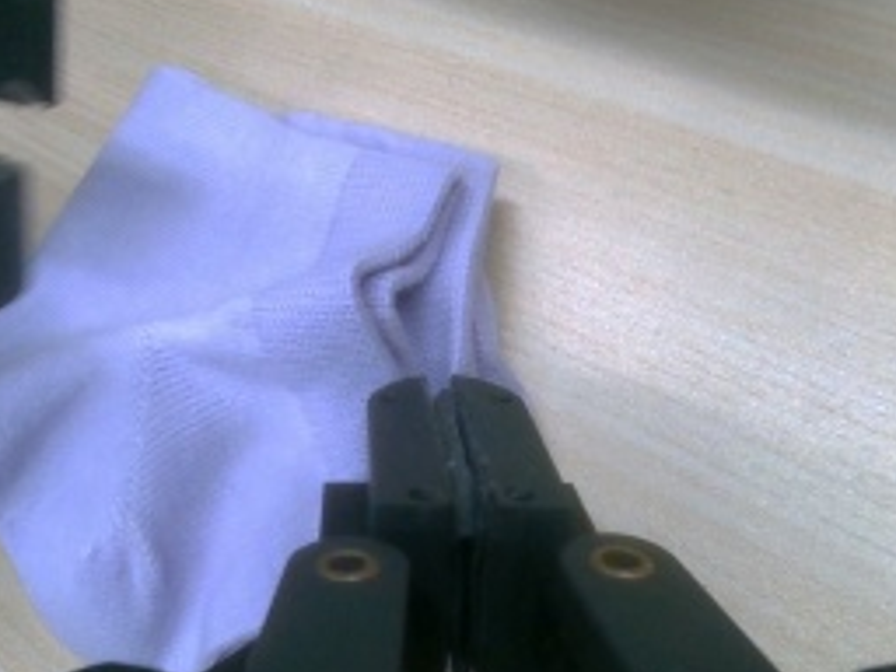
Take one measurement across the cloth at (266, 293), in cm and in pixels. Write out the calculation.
Real span ≈ 8.4 cm
Edge pixels: (7, 549), (421, 141)
Span in the image = √((421 − 7)² + (549 − 141)²) = 581 px
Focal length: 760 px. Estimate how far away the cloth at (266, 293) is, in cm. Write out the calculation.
Depth = focal length × real span ÷ span in the image = 760 × 8.4 ÷ 581 = 11.0 cm
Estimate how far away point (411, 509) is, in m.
0.072
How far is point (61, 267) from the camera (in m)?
0.138
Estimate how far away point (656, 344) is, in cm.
11.7
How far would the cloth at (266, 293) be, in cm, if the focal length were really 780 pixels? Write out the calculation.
Depth = focal length × real span ÷ span in the image = 780 × 8.4 ÷ 581 = 11.3 cm
